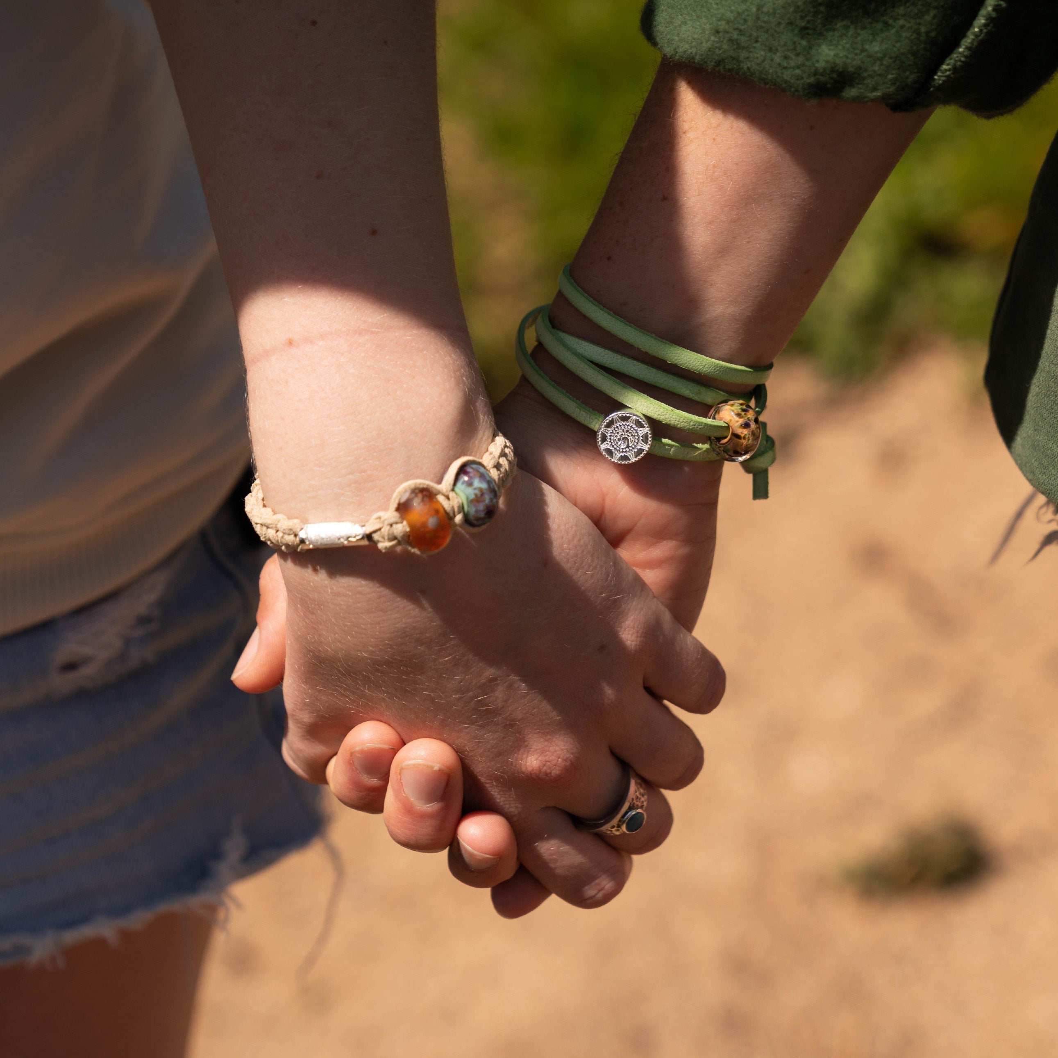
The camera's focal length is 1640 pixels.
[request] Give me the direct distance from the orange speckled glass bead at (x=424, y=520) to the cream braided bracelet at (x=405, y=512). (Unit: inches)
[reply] 0.2 inches
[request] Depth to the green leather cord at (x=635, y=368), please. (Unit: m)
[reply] 0.404 meters
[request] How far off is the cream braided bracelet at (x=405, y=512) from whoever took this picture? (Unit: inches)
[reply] 14.0 inches
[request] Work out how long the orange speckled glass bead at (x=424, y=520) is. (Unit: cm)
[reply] 1.5 centimeters
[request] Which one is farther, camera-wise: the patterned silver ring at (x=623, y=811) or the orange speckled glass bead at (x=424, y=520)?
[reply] the patterned silver ring
